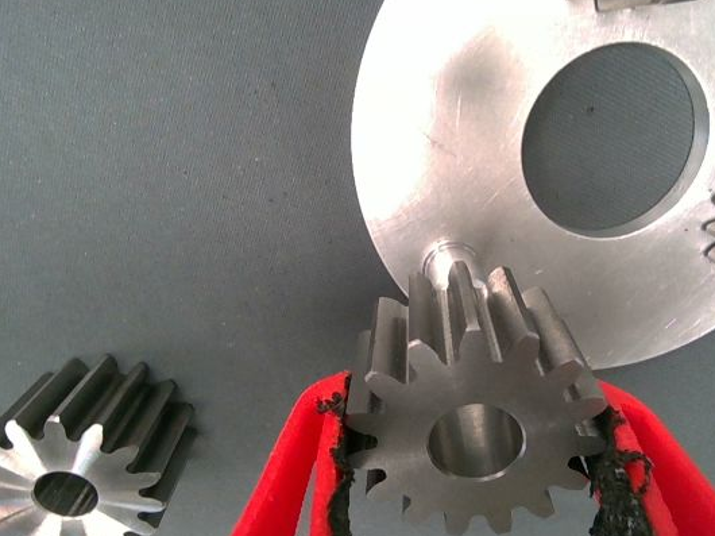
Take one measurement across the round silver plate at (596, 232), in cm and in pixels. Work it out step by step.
Physical span ≈ 10.1 cm
Opposite edges: (596, 12), (596, 367)
Apparent span = 367 − 12 = 355 px
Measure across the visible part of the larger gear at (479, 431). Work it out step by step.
Physical span ≈ 3.8 cm
Opposite edges: (409, 306), (520, 505)
Apparent span = √((520 − 409)² + (505 − 306)²) = 228 px
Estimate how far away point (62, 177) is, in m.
0.137
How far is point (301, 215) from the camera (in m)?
0.146
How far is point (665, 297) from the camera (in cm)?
15.7
